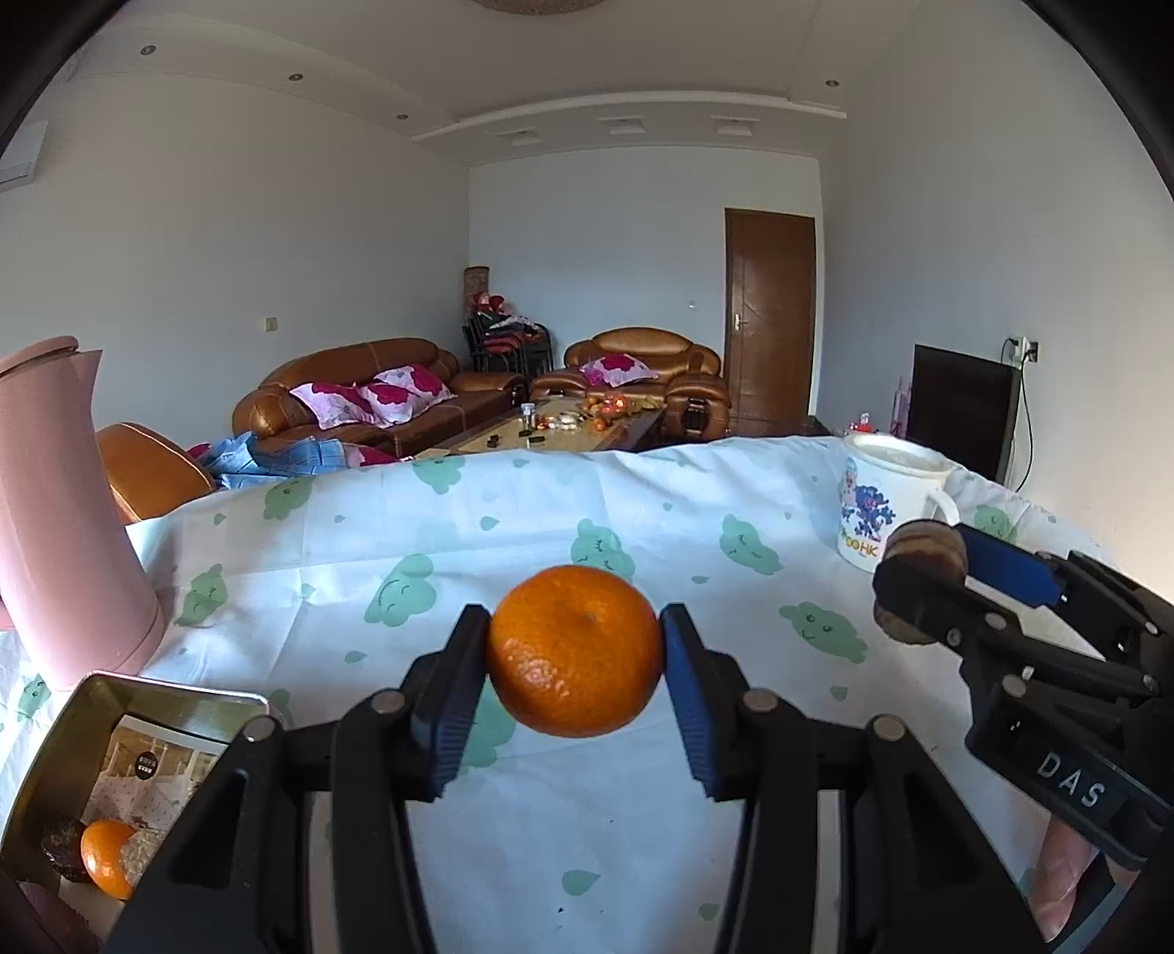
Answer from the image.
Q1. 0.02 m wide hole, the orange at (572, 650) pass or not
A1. No.

